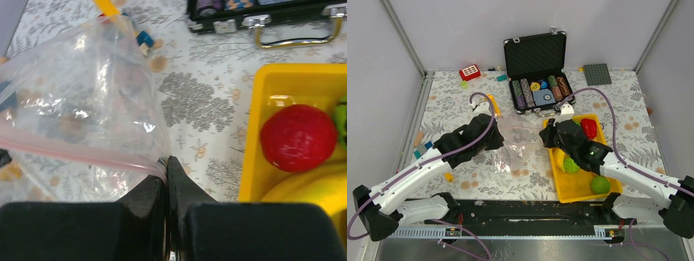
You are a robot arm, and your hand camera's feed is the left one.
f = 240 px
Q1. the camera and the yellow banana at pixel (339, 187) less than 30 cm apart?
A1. Yes.

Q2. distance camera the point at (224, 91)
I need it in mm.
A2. Around 346 mm.

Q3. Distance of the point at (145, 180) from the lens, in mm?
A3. Around 102 mm.

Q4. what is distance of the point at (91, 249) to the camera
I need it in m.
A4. Around 0.030 m.

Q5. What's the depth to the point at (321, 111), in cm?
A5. Around 24.3 cm.

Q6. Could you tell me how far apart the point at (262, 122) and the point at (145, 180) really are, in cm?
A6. Around 24.4 cm.

